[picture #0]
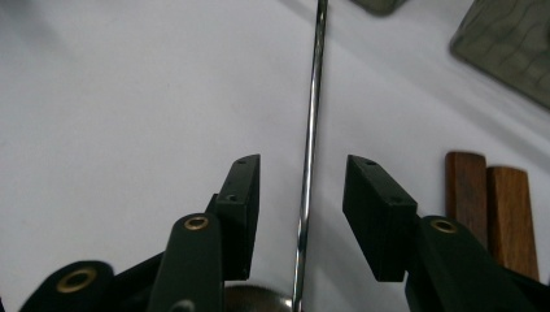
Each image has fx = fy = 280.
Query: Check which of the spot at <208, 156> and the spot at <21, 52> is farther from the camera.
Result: the spot at <21, 52>
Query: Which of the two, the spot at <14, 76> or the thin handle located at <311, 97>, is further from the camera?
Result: the spot at <14, 76>
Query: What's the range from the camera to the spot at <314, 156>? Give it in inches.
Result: 5.7 inches
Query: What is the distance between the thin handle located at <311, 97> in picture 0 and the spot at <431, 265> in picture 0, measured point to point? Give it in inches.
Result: 4.5 inches
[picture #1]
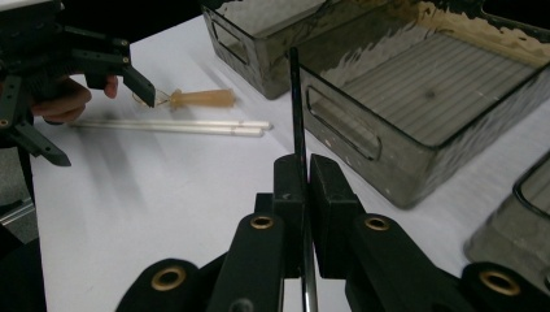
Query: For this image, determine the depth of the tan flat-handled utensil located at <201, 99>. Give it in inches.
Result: 13.0 inches
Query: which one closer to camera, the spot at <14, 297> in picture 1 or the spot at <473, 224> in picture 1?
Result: the spot at <473, 224> in picture 1
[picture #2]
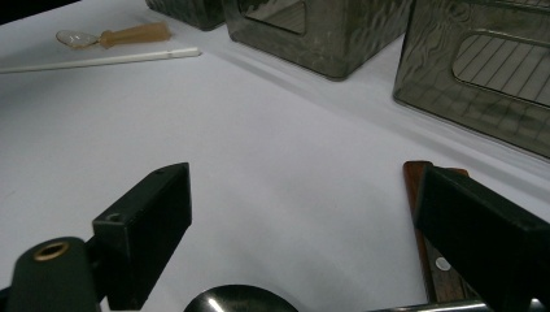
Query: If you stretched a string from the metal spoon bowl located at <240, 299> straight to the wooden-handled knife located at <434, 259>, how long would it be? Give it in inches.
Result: 3.4 inches
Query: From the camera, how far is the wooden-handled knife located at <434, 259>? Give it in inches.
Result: 4.9 inches
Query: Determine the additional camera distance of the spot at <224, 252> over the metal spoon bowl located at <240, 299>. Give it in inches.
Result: 0.9 inches
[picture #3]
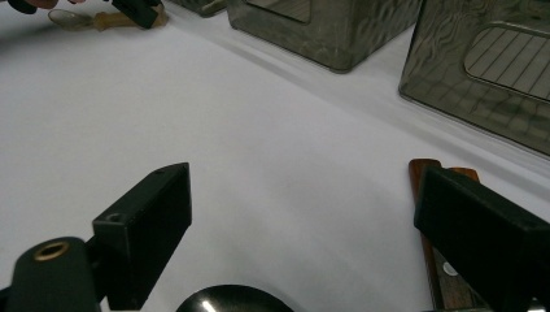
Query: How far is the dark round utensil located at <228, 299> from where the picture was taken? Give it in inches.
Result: 4.4 inches
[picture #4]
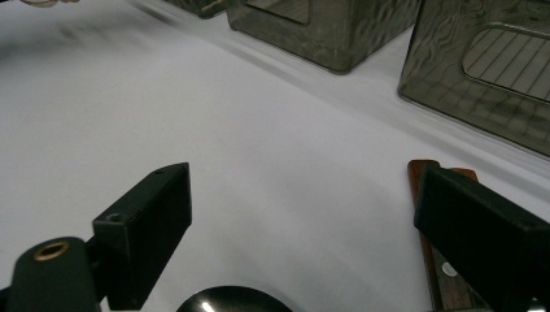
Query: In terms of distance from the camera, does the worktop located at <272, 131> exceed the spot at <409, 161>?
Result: yes
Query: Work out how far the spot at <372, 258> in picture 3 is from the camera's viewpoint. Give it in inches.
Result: 4.9 inches
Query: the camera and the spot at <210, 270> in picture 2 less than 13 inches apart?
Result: yes
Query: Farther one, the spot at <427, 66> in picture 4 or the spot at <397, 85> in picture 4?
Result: the spot at <397, 85> in picture 4
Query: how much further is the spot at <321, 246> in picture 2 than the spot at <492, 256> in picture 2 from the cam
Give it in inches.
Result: 2.8 inches
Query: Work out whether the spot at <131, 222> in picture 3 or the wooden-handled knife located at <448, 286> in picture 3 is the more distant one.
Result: the wooden-handled knife located at <448, 286> in picture 3
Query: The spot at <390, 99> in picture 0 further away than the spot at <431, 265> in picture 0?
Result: yes
